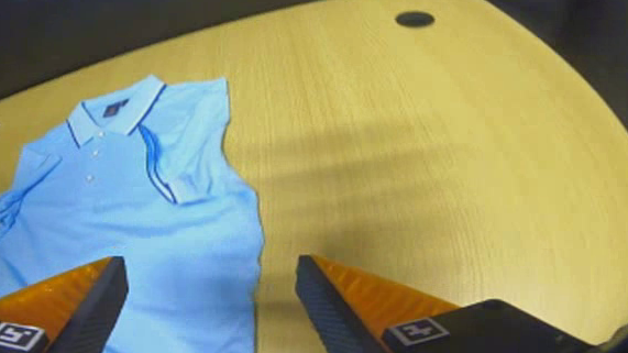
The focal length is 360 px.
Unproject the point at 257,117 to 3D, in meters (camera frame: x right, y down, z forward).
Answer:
(-0.068, -0.082, 0.420)

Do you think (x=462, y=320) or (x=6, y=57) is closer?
(x=462, y=320)

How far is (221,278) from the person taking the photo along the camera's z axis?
30.7 cm

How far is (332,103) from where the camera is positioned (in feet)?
1.351

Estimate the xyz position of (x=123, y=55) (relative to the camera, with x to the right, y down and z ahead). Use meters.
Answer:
(-0.374, -0.275, 0.587)

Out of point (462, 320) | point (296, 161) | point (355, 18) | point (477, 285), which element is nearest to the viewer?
point (462, 320)

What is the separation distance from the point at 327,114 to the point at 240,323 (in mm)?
268

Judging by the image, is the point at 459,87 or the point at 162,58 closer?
the point at 459,87

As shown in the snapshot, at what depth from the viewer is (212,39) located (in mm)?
549

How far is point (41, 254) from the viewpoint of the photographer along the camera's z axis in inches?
13.15

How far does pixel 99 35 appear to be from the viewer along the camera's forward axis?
50.7 cm

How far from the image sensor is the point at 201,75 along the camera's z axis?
49.3cm

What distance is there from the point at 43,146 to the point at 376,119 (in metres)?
0.523

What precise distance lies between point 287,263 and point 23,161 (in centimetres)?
48.9

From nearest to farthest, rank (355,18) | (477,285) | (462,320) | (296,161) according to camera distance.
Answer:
(462,320)
(477,285)
(296,161)
(355,18)

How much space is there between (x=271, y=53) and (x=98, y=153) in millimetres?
306

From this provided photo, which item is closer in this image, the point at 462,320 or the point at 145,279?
the point at 462,320

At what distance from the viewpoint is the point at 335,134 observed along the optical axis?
38.5cm

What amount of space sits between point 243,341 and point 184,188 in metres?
0.197

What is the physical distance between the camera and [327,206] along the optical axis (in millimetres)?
339

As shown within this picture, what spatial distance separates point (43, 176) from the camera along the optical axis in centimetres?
41.5

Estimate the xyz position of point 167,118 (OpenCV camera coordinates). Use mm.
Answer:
(-196, -88, 437)
